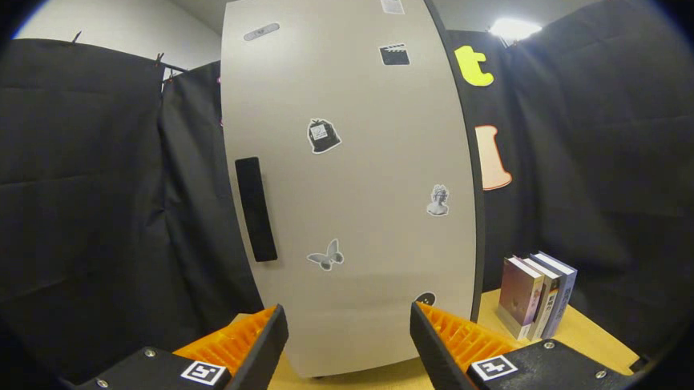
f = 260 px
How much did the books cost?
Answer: Can't tell from the photo.
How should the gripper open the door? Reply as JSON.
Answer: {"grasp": "black handle", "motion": "pull gently, following the door's swing", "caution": "keep clear of the curtains"}
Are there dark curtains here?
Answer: Yes, dark curtains hang on both sides.
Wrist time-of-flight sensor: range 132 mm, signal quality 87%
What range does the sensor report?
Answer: 132 mm
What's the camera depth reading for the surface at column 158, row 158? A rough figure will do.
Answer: roughly 34 inches
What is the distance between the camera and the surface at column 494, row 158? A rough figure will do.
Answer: roughly 38 inches
